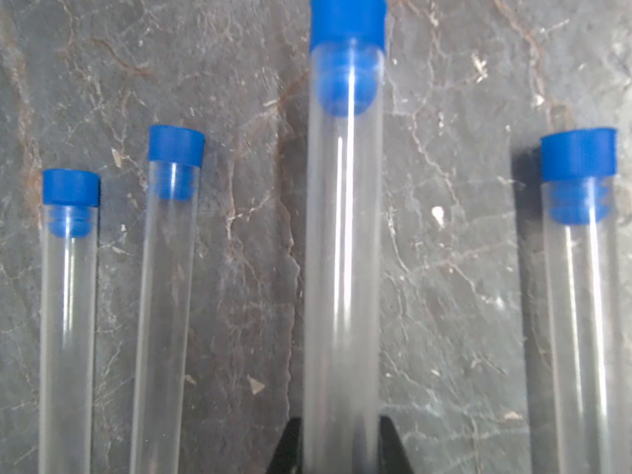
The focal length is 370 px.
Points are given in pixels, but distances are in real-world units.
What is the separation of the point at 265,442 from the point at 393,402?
43mm

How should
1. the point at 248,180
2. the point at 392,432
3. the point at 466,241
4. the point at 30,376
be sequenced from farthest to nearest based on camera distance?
the point at 30,376, the point at 248,180, the point at 466,241, the point at 392,432

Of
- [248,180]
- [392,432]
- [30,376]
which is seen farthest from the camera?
[30,376]

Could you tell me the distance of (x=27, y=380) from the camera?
14.8 centimetres

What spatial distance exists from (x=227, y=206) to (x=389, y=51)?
0.221ft

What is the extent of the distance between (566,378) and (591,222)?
39mm

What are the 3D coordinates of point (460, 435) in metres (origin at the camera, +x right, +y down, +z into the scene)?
(0.040, 0.051, 0.101)

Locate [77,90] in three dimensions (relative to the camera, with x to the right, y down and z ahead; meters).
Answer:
(-0.088, -0.051, 0.142)

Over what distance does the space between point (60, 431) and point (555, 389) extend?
0.163 meters

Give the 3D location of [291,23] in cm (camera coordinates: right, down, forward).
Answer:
(-0.7, -6.3, 11.7)

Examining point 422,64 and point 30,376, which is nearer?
point 422,64

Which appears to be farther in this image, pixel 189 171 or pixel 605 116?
pixel 189 171

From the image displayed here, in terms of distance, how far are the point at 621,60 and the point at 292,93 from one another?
0.296 ft

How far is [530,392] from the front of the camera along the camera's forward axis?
0.316 feet

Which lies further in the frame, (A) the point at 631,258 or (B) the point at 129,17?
(B) the point at 129,17

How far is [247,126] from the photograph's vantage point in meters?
0.121

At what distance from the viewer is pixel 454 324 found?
0.102 meters

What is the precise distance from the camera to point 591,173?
0.082 metres

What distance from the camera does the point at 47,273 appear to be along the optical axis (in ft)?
0.475

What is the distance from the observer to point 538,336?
0.096 metres

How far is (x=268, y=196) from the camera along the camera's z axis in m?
0.119

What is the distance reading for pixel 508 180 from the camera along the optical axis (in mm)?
98
